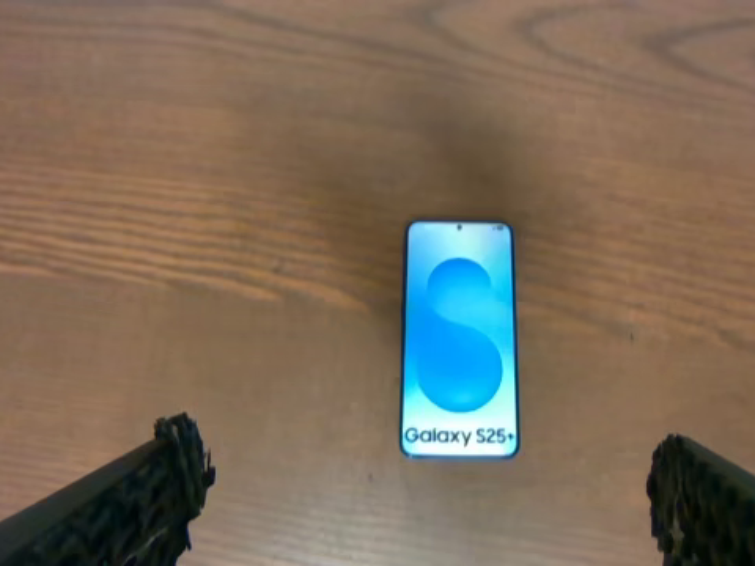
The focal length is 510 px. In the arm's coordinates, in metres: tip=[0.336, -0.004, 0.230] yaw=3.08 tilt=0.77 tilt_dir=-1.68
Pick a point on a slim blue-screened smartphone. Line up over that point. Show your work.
Slim blue-screened smartphone: pixel (458, 392)
Going straight down, the gripper lands at: (409, 453)
Gap right in the picture ~ 0.030 m
Gap up in the picture ~ 0.038 m
Picture right, in the arm's axes = (cos(yaw), sin(yaw)) = (cos(3.08), sin(3.08)) = (-0.998, 0.062)
Picture up, in the arm's axes = (-sin(yaw), cos(yaw)) = (-0.062, -0.998)
Move = gap right * picture right + gap up * picture up = 0.030 * (-0.998, 0.062) + 0.038 * (-0.062, -0.998) = (-0.032, -0.036) m
New position = tip + move = (0.336, -0.004) + (-0.032, -0.036) = (0.304, -0.040) m
Length of the move = sqrt((-0.032)**2 + (-0.036)**2) = 0.048 m
Lined up before the move (within 0.02 m)? 0.048 >= 0.02, so no
